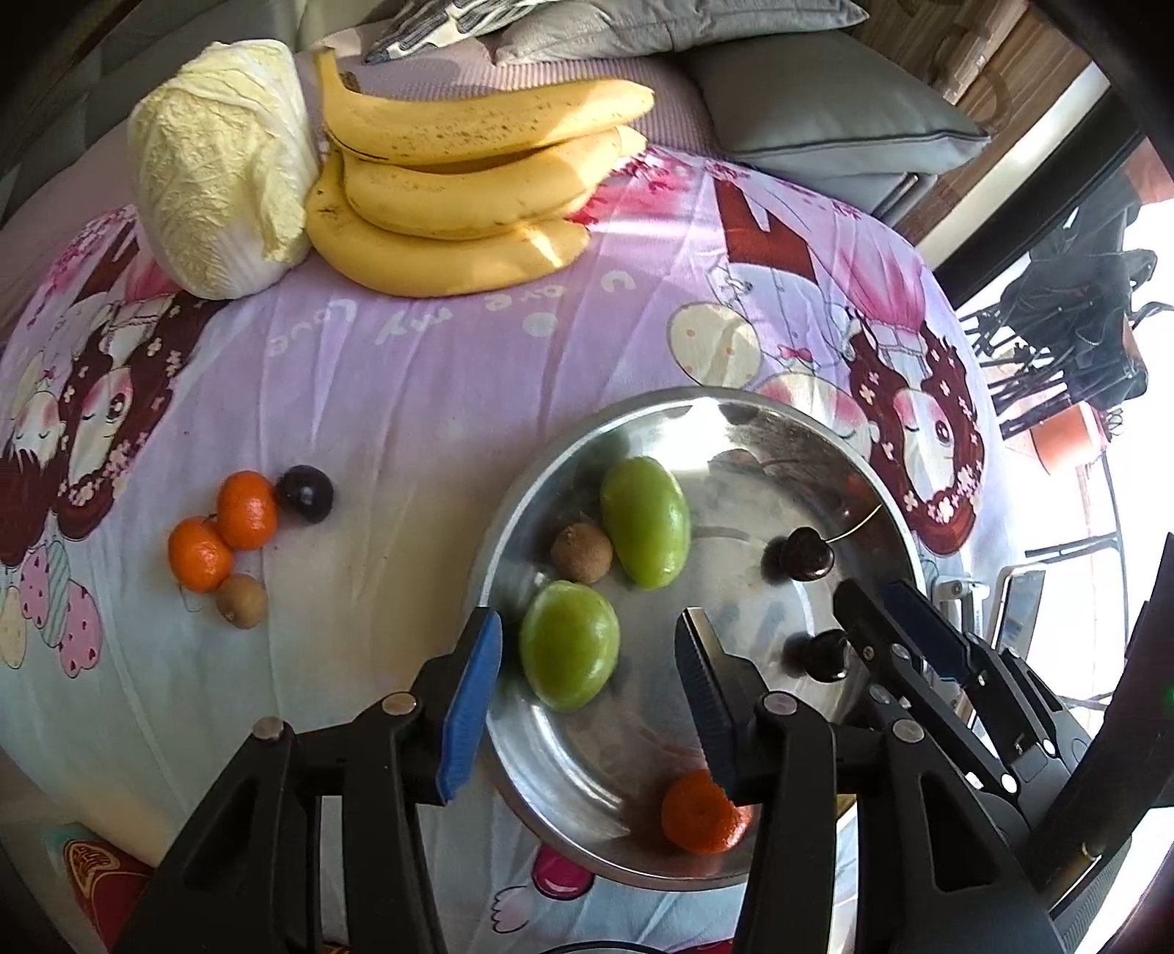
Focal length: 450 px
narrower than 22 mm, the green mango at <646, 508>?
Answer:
no
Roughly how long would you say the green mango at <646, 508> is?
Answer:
55 mm
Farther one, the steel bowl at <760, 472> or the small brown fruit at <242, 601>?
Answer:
the steel bowl
